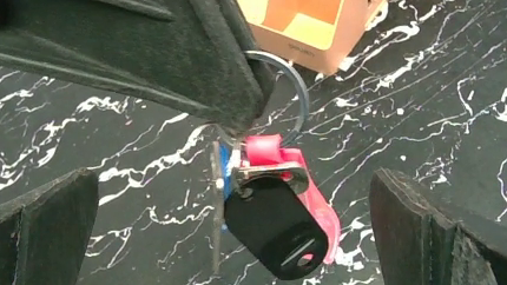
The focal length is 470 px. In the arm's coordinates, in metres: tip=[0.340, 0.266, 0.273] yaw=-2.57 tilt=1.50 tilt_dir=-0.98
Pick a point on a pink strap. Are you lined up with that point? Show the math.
Pink strap: at (263, 148)
Where the gripper would land if it went straight down: (232, 176)
Offset right in the picture: about 0.014 m
Offset up in the picture: about -0.002 m
Picture right, in the arm's axes = (cos(yaw), sin(yaw)) = (cos(-2.57), sin(-2.57)) = (-0.841, -0.541)
Picture up, in the arm's axes = (-sin(yaw), cos(yaw)) = (0.541, -0.841)
Move = offset right * picture right + offset up * picture up = 0.014 * (-0.841, -0.541) + (-0.002) * (0.541, -0.841) = (-0.013, -0.006) m
Goal = tip + move = (0.340, 0.266) + (-0.013, -0.006) = (0.327, 0.260) m
Distance to move = sqrt((-0.013)^2 + (-0.006)^2) = 0.014 m
Lined up (within 0.02 m)? 0.014 < 0.02, so yes
